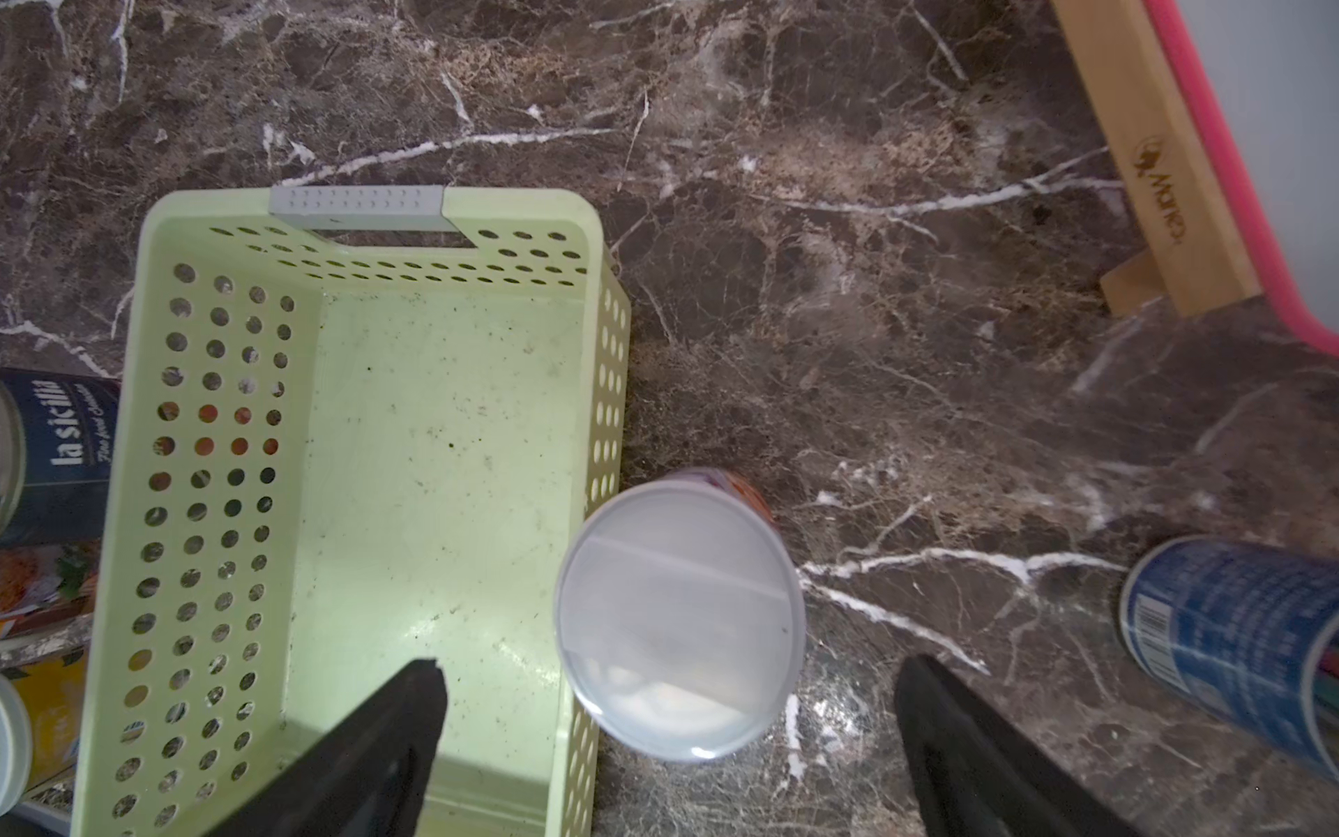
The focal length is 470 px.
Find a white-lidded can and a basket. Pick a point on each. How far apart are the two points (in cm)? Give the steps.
White-lidded can: at (681, 616), depth: about 12.0 cm
Basket: at (218, 506), depth: about 22.8 cm
Offset across the image: about 22.2 cm
Depth offset = 22.8 - 12.0 = 10.8 cm
Straight-line distance = sqrt(offset across the image^2 + depth offset^2) = sqrt(22.2^2 + 10.8^2) = 24.7 cm
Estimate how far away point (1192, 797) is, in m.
0.20
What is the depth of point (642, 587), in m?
0.12
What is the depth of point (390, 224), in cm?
19.2
